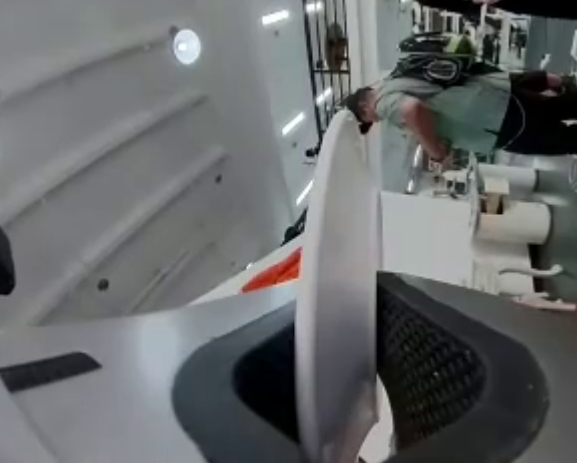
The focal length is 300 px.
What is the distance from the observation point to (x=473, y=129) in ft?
3.749

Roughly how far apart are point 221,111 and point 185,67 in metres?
1.344

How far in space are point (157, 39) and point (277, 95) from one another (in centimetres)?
306.7

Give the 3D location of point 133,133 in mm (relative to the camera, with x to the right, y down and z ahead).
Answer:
(-2908, -1601, 5340)

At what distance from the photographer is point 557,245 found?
1989 mm

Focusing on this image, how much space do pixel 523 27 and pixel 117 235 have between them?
805.8 centimetres

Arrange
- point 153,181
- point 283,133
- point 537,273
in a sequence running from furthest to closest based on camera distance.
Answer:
1. point 283,133
2. point 153,181
3. point 537,273

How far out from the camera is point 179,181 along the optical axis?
6457 mm

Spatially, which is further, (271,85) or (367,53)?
(271,85)

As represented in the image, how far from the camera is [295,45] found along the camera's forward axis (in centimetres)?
683.7

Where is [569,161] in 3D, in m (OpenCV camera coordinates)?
(2.228, -0.399, 1.741)

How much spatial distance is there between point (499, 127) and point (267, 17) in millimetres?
6492

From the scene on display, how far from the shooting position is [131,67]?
4.833 meters

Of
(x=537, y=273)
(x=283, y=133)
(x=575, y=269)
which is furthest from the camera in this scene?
(x=283, y=133)

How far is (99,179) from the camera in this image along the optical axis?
17.245 ft

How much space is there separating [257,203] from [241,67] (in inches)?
145.98

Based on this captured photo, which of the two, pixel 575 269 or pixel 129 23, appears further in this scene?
pixel 129 23

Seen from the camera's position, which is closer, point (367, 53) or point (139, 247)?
point (367, 53)

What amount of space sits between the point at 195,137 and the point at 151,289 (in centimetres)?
334.2

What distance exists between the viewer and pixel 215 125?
678.9 cm

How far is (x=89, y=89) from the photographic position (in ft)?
14.702

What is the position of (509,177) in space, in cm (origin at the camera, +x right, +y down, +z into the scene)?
(234.4, -44.4, 267.7)

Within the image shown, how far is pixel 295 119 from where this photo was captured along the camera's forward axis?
25.381 ft
